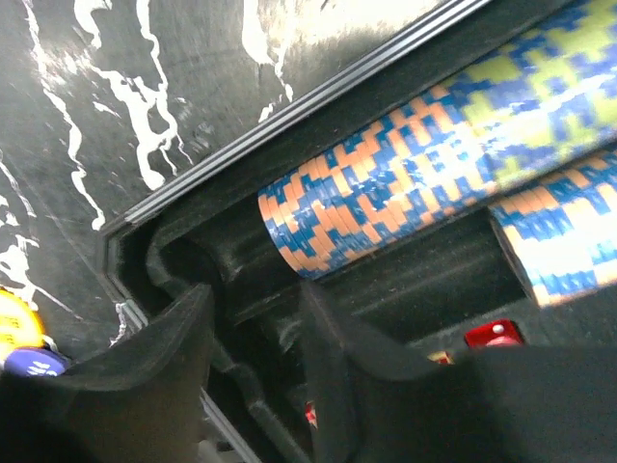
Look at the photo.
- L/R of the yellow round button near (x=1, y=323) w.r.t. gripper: Left.
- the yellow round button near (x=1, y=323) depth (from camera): 23.6 centimeters.
